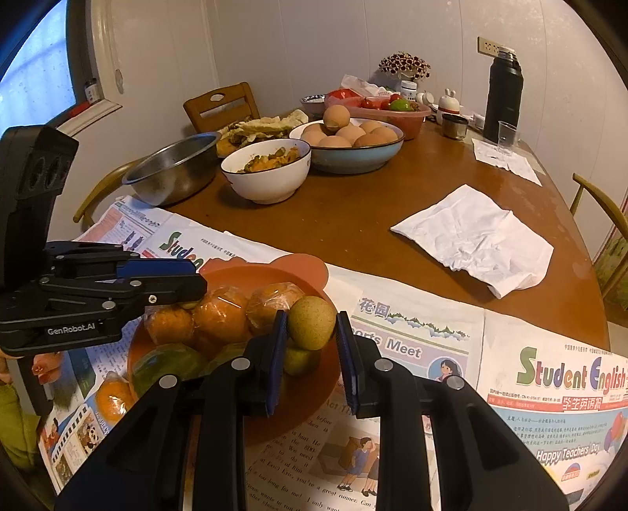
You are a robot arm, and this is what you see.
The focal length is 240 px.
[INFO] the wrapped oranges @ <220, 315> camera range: 143 mm
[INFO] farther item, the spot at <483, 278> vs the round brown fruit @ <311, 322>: The spot at <483, 278>
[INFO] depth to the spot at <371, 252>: 221 mm
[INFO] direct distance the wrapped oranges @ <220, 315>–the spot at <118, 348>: 134 mm
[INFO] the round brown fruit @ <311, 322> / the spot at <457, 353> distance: 114 mm
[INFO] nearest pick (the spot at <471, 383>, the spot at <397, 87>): The spot at <471, 383>
